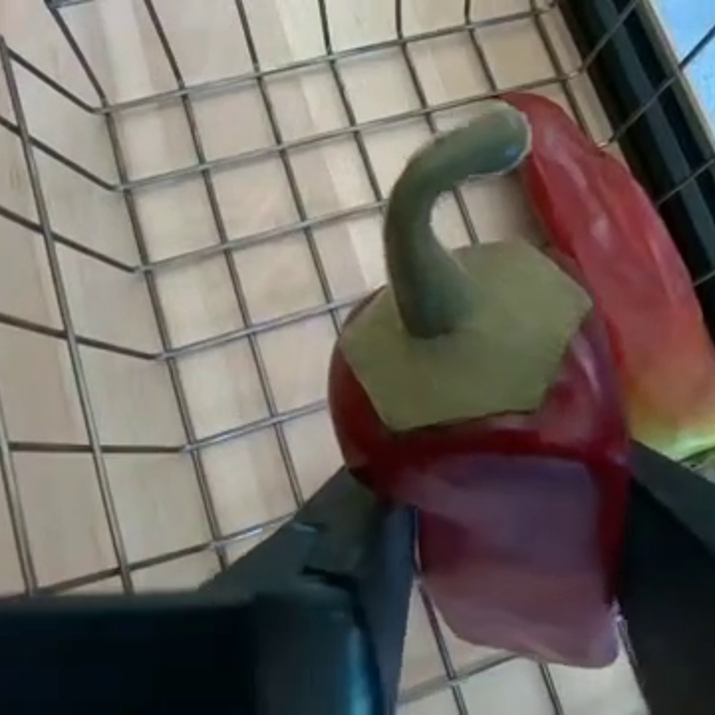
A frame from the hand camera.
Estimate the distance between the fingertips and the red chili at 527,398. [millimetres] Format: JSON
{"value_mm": 36}

